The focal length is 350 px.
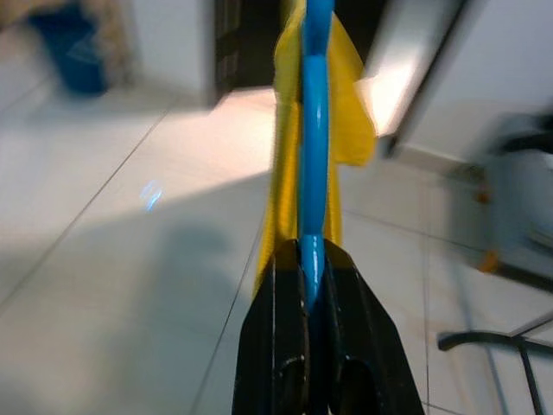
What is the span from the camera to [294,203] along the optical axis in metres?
0.107

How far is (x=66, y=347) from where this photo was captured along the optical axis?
777mm

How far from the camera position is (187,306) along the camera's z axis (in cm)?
85.6

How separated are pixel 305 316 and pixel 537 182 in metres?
0.971

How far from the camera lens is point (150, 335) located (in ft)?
2.669

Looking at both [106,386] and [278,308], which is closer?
[278,308]

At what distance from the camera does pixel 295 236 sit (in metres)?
0.108

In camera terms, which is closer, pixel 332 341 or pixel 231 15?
pixel 332 341

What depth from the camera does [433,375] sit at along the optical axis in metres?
0.818

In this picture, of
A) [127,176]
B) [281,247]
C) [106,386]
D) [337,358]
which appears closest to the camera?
[337,358]

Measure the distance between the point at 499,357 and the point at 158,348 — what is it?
82.9 cm

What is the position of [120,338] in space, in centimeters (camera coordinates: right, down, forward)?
(-35.8, 32.3, 79.9)

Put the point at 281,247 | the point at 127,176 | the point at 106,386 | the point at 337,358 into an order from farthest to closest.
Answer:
the point at 127,176, the point at 106,386, the point at 281,247, the point at 337,358

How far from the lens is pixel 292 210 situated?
107 mm

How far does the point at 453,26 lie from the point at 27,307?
129.4cm

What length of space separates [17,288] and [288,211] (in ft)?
3.180

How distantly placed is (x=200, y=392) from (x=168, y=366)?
93 millimetres

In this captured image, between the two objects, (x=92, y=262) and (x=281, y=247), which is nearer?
(x=281, y=247)

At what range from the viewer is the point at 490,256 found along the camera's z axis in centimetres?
95.2

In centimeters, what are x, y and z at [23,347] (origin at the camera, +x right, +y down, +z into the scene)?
(-55.8, 33.0, 76.9)

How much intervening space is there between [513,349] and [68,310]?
109.1 centimetres

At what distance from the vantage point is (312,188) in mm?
88

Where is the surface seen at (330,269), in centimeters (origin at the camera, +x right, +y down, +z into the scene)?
(1.3, 1.7, 8.4)
